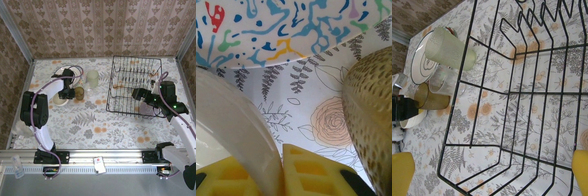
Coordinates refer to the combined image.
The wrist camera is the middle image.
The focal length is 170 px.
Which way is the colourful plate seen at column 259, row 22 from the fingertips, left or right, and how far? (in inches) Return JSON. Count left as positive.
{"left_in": 0.3}
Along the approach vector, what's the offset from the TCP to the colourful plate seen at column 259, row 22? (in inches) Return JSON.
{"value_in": 1.2}
